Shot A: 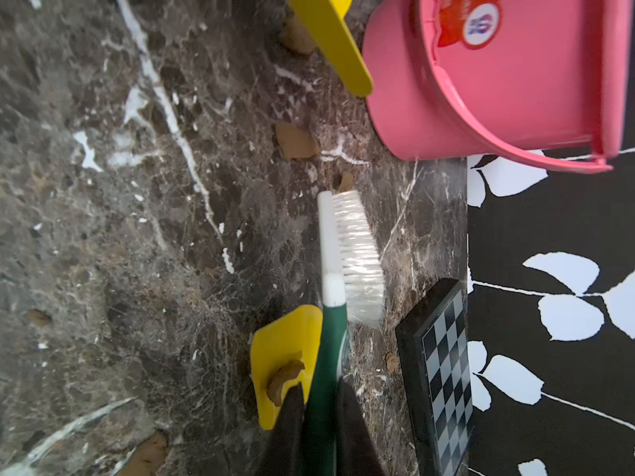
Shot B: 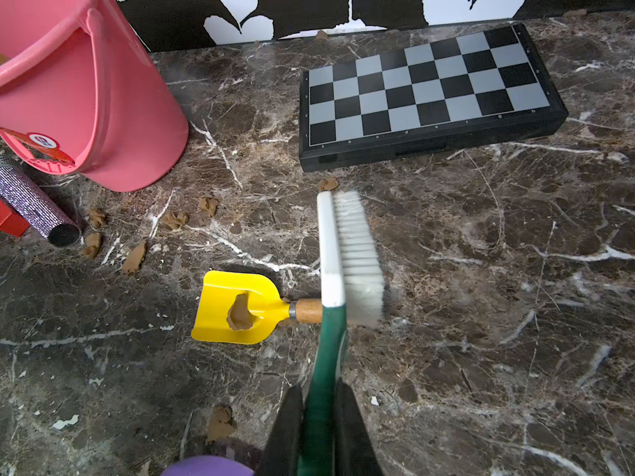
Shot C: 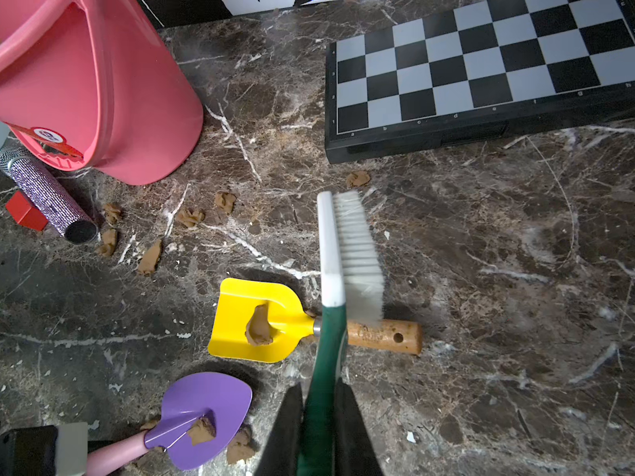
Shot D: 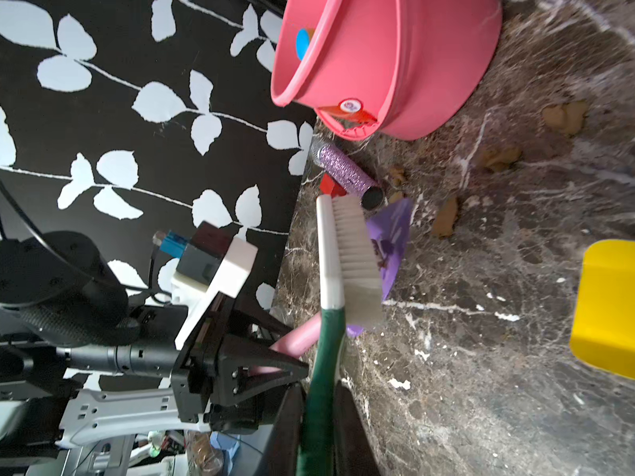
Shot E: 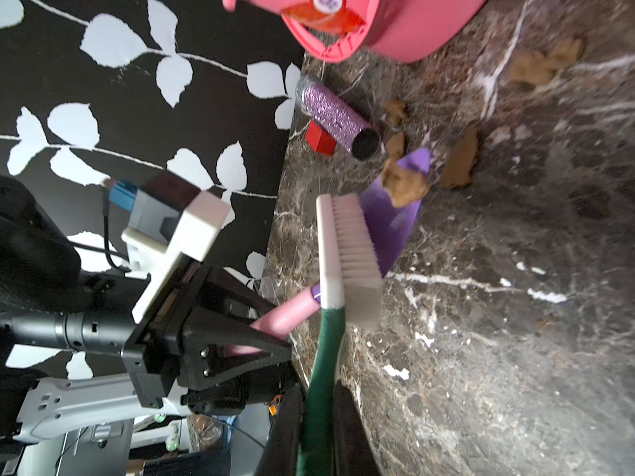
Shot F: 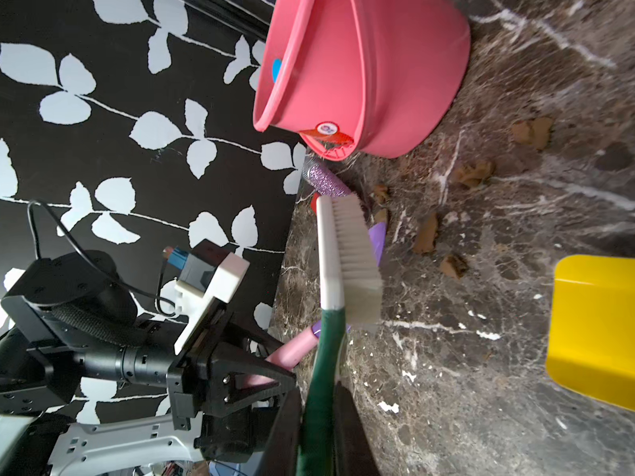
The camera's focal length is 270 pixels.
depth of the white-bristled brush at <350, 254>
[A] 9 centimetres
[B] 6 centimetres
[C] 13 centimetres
[C]
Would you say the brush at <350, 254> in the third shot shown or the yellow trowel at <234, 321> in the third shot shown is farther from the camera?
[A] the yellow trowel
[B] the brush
[A]
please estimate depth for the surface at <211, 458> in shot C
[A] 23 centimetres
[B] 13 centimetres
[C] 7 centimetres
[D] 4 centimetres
[A]
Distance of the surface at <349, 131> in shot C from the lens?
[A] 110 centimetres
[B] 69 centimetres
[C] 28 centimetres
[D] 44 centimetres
[C]
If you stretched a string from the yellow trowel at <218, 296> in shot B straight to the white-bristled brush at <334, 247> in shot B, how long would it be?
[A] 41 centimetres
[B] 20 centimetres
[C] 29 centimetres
[B]
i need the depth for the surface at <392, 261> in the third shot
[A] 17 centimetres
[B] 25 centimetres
[B]
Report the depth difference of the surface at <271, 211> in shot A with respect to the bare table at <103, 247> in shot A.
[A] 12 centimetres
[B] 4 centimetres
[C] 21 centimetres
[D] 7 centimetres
[D]
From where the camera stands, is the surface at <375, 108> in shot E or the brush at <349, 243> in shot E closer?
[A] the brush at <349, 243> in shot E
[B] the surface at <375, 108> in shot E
[A]
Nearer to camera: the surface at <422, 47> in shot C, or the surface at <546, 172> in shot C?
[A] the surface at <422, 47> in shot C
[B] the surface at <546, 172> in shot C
[B]
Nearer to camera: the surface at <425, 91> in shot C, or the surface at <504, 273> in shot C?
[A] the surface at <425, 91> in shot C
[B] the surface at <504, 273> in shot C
[B]
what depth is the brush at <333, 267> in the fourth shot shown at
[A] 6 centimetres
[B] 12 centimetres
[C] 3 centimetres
[B]
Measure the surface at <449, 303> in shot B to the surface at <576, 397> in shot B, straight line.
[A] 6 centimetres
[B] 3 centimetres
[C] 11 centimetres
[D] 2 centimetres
[C]
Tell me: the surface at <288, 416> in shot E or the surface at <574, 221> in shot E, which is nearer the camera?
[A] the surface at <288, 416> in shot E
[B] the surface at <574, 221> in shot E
[A]
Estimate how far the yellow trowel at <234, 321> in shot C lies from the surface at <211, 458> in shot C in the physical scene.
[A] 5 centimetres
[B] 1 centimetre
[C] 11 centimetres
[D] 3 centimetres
[C]
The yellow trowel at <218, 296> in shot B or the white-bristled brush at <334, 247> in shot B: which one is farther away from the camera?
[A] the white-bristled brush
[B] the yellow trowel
[B]
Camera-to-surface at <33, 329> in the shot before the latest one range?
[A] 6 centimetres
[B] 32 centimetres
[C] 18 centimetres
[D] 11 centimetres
[C]
